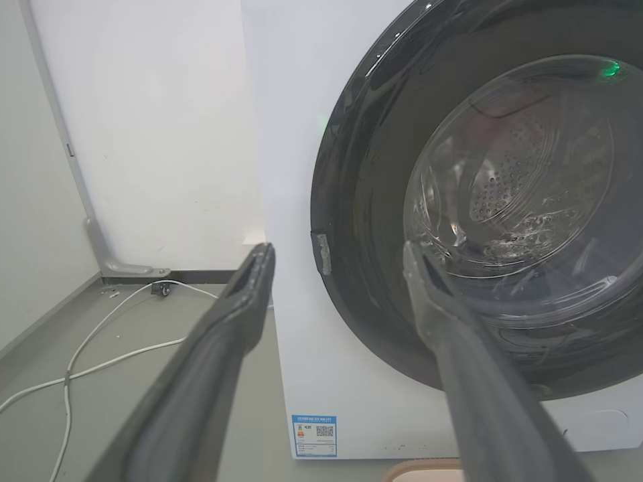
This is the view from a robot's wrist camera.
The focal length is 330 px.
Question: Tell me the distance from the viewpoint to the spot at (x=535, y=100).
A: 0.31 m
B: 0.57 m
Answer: A

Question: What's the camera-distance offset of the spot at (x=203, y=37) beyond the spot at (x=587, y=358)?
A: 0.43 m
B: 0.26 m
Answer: A

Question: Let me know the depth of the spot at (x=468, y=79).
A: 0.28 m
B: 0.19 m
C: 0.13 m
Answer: A

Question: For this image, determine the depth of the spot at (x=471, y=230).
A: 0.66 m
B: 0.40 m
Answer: B

